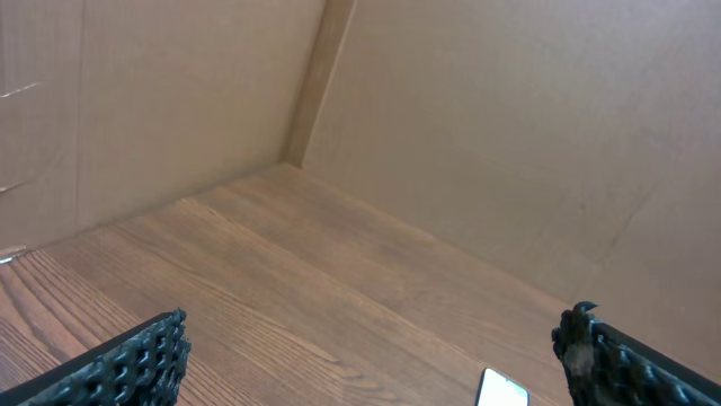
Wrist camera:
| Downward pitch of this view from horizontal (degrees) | 25 |
